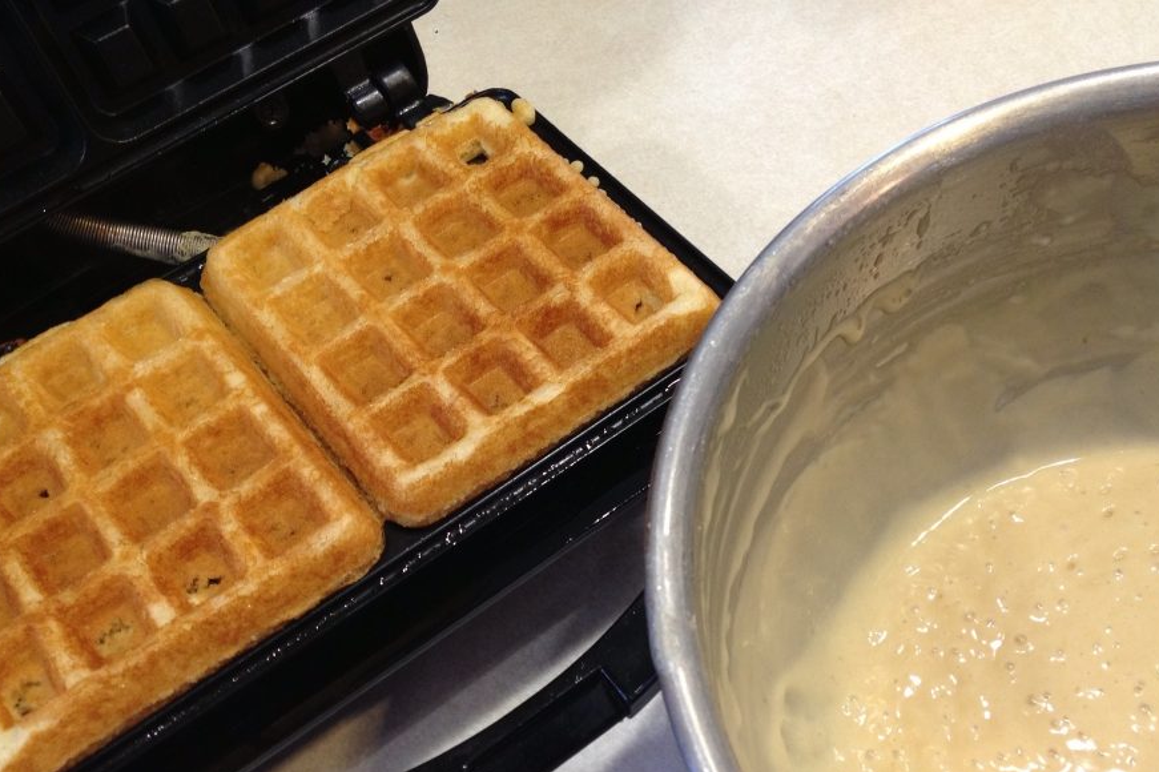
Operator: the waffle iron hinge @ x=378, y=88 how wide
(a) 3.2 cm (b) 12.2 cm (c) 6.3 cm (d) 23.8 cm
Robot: a
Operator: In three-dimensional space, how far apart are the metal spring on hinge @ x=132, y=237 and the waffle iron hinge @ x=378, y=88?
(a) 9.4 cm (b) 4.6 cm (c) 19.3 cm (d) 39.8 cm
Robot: a
